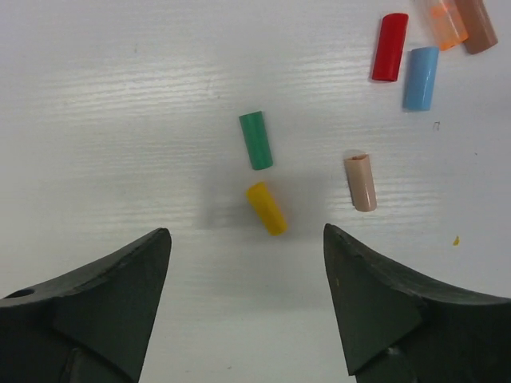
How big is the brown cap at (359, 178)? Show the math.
True size: about 3.3 cm
Endpoints: (355, 155), (367, 212)
Apparent size = sqrt((367 - 355)^2 + (212 - 155)^2) = 58 px
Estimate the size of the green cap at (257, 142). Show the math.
True size: about 3.0 cm
Endpoints: (250, 113), (264, 168)
Apparent size = sqrt((264 - 250)^2 + (168 - 113)^2) = 57 px
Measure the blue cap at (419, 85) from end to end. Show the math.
True size: about 3.0 cm
Endpoints: (416, 110), (425, 47)
Apparent size = sqrt((425 - 416)^2 + (110 - 47)^2) = 64 px
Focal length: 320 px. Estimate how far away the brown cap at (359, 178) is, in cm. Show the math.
Depth = focal length * true size / apparent size = 320 * 3.3 / 58 = 18.2 cm
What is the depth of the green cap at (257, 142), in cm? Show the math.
Depth = focal length * true size / apparent size = 320 * 3.0 / 57 = 16.8 cm
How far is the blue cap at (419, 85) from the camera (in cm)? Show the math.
Depth = focal length * true size / apparent size = 320 * 3.0 / 64 = 15.0 cm
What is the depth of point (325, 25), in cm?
15.8
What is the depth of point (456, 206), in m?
0.180
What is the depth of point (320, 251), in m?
0.191
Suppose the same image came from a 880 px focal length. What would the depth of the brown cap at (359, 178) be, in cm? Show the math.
Depth = focal length * true size / apparent size = 880 * 3.3 / 58 = 50.1 cm
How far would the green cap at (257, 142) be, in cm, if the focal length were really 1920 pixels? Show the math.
Depth = focal length * true size / apparent size = 1920 * 3.0 / 57 = 101.1 cm
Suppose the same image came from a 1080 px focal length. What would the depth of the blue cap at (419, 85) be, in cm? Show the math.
Depth = focal length * true size / apparent size = 1080 * 3.0 / 64 = 50.6 cm
